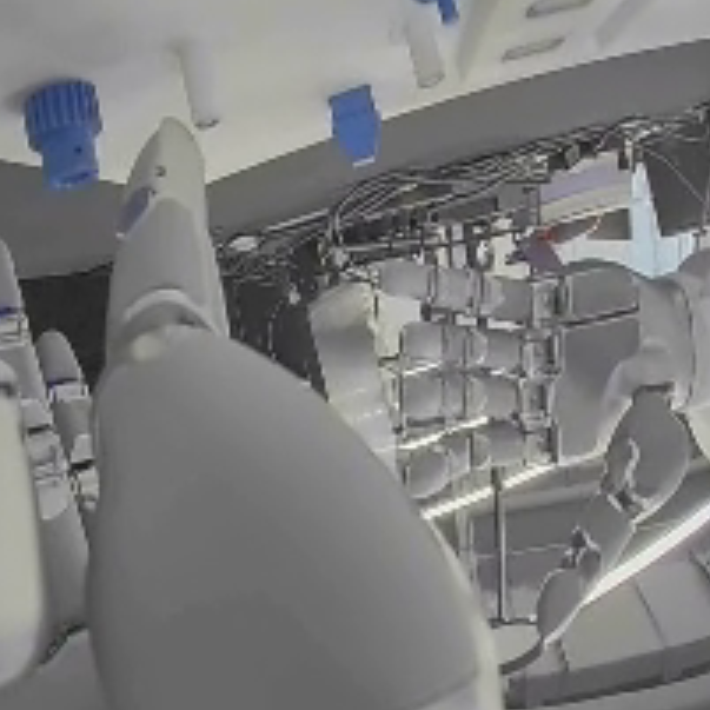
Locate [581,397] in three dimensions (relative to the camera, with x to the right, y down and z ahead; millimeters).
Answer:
(133, 20, 273)

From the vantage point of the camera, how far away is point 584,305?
27.1cm

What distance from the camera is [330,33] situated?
5.20 inches

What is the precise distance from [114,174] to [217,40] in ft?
0.328

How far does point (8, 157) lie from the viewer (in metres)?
0.119

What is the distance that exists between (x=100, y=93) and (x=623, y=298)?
0.909 ft

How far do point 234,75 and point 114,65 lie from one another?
4.4 centimetres

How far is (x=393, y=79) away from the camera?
0.189m

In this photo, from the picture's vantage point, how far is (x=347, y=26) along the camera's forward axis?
0.132m

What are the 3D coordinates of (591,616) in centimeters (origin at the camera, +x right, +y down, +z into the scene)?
(190.2, 154.6, 339.1)

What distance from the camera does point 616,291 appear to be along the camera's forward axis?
26.8 cm

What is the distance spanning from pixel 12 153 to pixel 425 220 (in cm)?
56.9

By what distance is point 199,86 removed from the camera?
11.4 cm

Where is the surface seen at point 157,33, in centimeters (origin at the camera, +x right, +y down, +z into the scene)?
(-4.4, -6.4, 9.8)

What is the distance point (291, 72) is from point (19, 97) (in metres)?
0.089

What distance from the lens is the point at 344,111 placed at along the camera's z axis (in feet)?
0.610

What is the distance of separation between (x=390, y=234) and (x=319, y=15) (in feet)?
1.800

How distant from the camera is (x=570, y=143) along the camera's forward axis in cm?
57.2
